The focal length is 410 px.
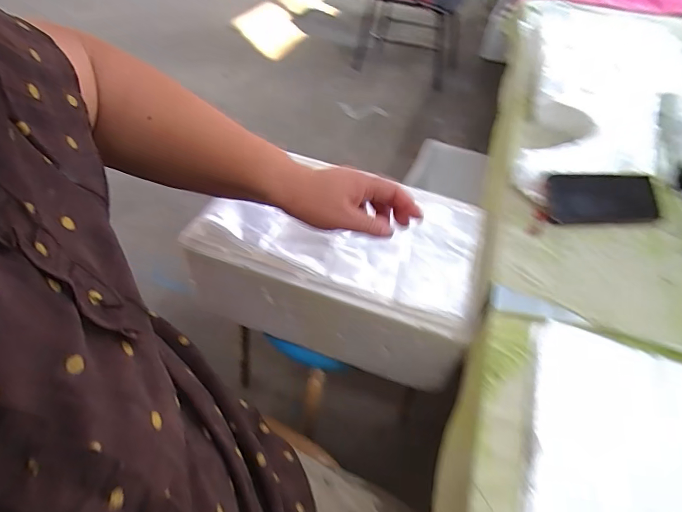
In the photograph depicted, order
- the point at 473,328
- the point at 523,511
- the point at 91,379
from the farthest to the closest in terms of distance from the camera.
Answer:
the point at 473,328
the point at 523,511
the point at 91,379

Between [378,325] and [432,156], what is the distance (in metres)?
1.17

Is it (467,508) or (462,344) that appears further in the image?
(462,344)

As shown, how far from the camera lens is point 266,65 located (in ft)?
8.21

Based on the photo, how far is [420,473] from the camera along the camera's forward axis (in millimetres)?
964

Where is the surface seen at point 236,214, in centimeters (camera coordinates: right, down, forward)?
(-14.2, -5.6, 56.1)

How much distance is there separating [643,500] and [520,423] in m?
0.10

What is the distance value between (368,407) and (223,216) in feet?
2.26

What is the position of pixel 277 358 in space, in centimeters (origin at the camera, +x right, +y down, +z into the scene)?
(-16.4, 26.4, 107.2)

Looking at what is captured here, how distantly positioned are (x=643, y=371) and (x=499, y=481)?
19.1 cm

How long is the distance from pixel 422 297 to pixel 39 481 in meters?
0.42

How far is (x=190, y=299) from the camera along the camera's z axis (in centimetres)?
65.5

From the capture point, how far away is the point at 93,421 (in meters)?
0.18

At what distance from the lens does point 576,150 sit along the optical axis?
2.040ft

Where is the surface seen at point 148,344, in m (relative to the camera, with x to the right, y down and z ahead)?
(-0.103, 0.047, 0.223)

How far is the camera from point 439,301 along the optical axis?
0.51 m

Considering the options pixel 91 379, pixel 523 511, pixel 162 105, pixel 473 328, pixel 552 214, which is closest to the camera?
pixel 91 379

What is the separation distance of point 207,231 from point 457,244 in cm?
34.7

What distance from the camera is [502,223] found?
0.57 m

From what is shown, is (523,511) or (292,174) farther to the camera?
(292,174)

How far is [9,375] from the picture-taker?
0.519 ft

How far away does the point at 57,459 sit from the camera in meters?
0.16

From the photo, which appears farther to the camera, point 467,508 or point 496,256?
point 496,256
